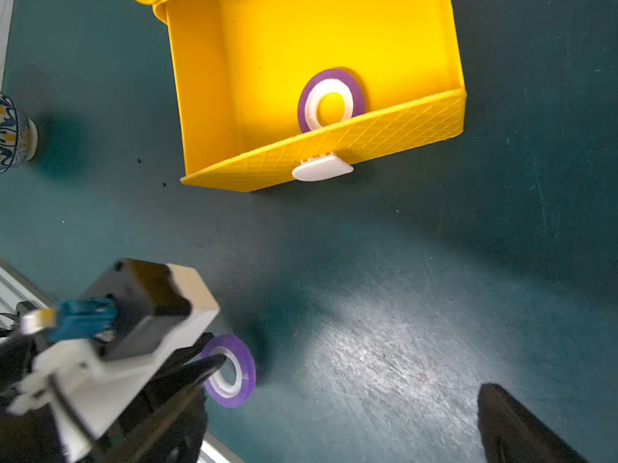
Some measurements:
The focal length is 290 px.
### how far do I still have to push forward to be even with the bottom drawer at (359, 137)
12 centimeters

### In this picture, the white tab handle is left of the gripper or right?
left

### Is the gripper going to be short of the white tab handle even after moving 6 centimeters in the direction it points?
yes

### Does reaching the bottom drawer mean moving the hand left or right?
right

